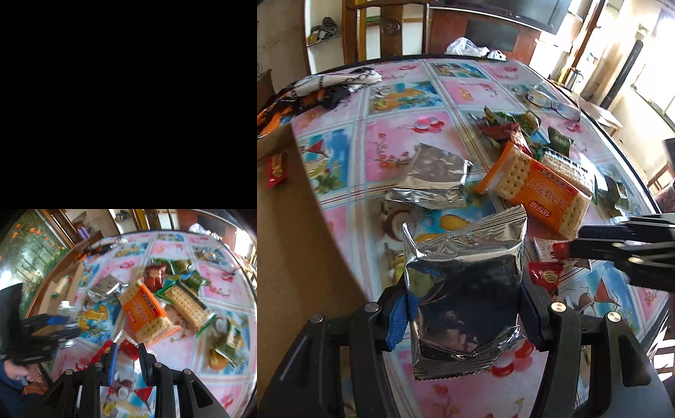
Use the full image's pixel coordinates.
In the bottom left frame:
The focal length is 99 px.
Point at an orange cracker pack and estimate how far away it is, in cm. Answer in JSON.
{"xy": [148, 313], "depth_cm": 14.2}
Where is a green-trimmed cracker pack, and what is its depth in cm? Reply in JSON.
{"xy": [187, 305], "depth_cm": 14.0}
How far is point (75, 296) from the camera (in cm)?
28.1
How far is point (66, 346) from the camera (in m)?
0.142
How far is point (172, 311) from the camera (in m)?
0.165
